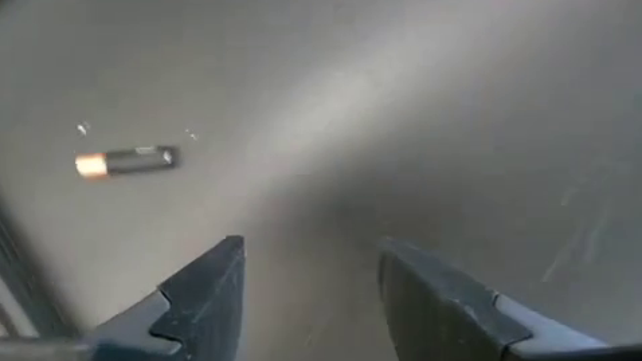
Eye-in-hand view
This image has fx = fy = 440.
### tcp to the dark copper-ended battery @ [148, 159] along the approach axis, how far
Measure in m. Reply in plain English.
0.106 meters ahead.

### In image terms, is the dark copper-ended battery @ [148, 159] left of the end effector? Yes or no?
Yes.

